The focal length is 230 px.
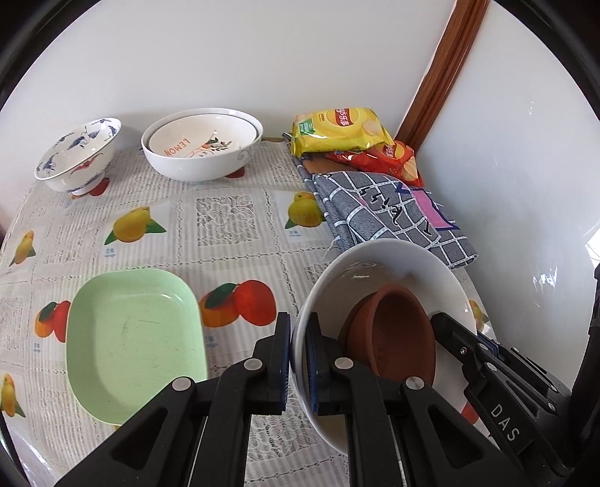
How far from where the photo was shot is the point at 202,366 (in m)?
0.165

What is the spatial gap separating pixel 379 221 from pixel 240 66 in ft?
1.249

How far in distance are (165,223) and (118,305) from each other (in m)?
0.124

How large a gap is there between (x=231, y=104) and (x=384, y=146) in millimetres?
324

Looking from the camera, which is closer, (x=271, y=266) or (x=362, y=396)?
(x=362, y=396)

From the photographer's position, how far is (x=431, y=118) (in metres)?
0.450

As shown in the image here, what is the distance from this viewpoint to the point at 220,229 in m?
0.281

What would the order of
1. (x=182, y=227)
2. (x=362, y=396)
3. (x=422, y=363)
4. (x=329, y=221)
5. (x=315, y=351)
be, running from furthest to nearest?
(x=329, y=221) > (x=182, y=227) > (x=422, y=363) > (x=315, y=351) > (x=362, y=396)

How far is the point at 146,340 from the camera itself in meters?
0.176

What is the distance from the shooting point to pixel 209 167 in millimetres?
271

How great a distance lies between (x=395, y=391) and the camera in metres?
0.065

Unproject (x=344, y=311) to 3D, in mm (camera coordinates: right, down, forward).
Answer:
(29, 30, 134)

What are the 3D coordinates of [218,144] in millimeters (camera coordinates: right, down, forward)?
(-142, -212, 365)

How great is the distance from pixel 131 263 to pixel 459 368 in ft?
1.082

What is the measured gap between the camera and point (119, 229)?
23.2 cm

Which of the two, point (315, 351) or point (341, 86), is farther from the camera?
point (341, 86)

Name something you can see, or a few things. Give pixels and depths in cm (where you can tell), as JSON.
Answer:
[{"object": "large white bowl", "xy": [394, 270], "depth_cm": 13.7}, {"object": "green rectangular plate", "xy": [135, 348], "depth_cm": 16.8}, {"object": "blue-patterned bowl", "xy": [81, 157]}]

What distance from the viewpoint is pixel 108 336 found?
0.162 m
